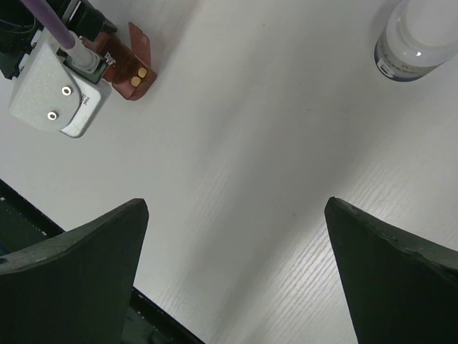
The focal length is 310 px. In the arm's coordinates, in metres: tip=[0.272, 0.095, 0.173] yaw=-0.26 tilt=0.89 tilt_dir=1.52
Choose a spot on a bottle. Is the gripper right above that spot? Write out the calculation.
Bottle: pixel (428, 28)
Going straight down, the gripper lands at: (279, 182)
Gap right in the image ~ 0.102 m
Gap up in the image ~ 0.099 m
Image right, in the arm's axes = (cos(yaw), sin(yaw)) = (cos(-0.26), sin(-0.26)) = (0.966, -0.257)
Image up, in the arm's axes = (-sin(yaw), cos(yaw)) = (0.257, 0.966)
Move = gap right * image right + gap up * image up = 0.102 * (0.966, -0.257) + 0.099 * (0.257, 0.966) = (0.124, 0.069) m
New position = tip + move = (0.272, 0.095) + (0.124, 0.069) = (0.396, 0.164) m
Length of the move = sqrt(0.124**2 + 0.069**2) = 0.142 m
Lined up (within 0.02 m)? 0.142 >= 0.02, so no
